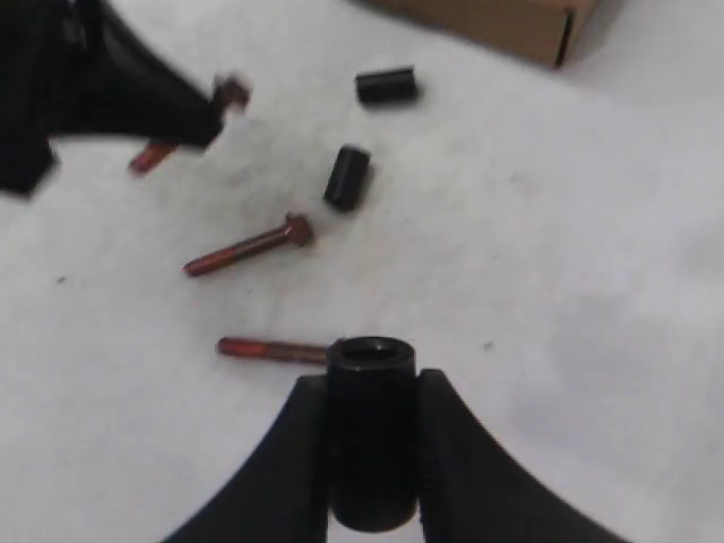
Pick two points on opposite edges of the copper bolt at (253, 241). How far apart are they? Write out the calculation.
Physical size ~ 6.0 cm
Opposite edges: (196, 259), (310, 225)
Apparent size = sqrt((310 - 196)**2 + (259 - 225)**2) = 119 px
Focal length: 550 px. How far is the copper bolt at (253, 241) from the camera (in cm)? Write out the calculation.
Depth = focal length * physical size / apparent size = 550 * 6.0 / 119 = 27.7 cm
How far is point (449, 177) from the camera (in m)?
0.265
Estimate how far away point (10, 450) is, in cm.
27.9
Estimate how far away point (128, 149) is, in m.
0.301
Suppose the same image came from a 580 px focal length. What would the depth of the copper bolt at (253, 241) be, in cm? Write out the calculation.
Depth = focal length * physical size / apparent size = 580 * 6.0 / 119 = 29.2 cm
